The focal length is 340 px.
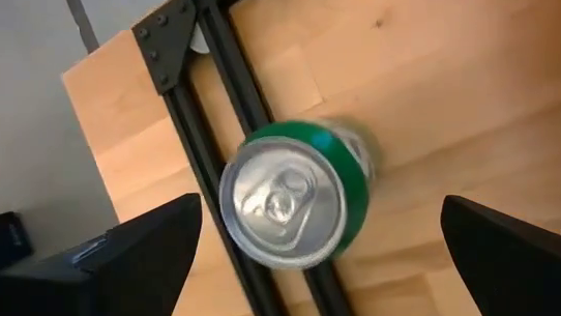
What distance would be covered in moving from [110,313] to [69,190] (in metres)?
1.766

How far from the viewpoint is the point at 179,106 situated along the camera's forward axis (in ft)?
0.901

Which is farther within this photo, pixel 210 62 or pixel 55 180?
pixel 55 180

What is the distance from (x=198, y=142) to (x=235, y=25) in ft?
0.318

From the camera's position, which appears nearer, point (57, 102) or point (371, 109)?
point (371, 109)

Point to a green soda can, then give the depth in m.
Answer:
(284, 204), 0.136 m

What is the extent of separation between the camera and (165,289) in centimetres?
8.4

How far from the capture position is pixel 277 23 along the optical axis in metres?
0.249

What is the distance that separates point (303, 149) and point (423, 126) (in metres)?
0.128

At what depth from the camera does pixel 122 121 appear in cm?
31.6

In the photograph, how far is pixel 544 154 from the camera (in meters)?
0.202

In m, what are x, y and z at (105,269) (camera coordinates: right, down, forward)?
(-0.032, 0.021, 0.062)

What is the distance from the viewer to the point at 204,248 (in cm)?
30.0

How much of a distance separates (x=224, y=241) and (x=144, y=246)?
20.8 centimetres

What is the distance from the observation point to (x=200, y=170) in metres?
0.271

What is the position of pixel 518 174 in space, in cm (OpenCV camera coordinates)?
(14.9, 1.0, 20.8)

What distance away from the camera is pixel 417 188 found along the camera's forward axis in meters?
0.231

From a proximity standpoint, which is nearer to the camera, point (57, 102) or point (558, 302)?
point (558, 302)
